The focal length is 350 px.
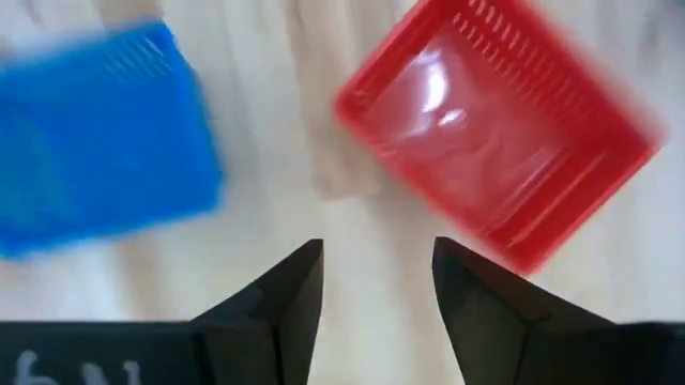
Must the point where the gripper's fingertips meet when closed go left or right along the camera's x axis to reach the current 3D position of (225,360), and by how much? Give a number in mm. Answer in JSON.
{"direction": "left", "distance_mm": 23}

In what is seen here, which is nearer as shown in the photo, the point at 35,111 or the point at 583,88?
the point at 583,88

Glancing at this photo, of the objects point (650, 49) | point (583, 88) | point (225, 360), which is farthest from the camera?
point (650, 49)

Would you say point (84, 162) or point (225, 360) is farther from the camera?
point (84, 162)

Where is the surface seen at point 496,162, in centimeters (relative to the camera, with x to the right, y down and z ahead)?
(11.3, -2.4, 25.9)

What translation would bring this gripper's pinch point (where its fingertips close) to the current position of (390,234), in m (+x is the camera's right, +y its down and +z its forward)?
(0.025, 0.014, 0.163)

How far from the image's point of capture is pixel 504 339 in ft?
0.222

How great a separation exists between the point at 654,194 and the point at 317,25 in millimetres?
289

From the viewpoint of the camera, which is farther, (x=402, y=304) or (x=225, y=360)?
(x=402, y=304)

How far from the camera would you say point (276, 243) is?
274 mm

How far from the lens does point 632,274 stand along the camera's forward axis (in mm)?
275

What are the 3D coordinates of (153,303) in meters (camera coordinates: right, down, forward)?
(-0.157, 0.089, 0.281)

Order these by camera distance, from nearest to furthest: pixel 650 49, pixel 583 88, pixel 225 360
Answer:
pixel 225 360, pixel 583 88, pixel 650 49

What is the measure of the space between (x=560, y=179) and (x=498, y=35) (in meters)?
0.107

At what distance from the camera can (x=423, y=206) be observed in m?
0.269

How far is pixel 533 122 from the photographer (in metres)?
0.257

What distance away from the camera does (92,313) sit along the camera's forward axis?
0.923 feet

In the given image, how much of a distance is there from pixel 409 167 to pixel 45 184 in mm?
279

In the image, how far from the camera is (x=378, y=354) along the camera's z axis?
286 millimetres

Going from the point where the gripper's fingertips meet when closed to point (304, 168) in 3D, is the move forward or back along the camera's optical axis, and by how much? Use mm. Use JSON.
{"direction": "forward", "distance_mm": 158}

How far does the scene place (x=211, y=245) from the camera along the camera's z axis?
0.901ft

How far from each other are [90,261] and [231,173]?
5.40 inches

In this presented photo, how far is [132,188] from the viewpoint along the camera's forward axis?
265 mm

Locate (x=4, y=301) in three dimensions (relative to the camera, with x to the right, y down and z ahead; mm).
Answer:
(-278, 87, 280)

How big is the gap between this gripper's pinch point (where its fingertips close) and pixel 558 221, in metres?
0.161

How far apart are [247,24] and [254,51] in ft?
0.067

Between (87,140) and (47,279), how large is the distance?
12.1 cm
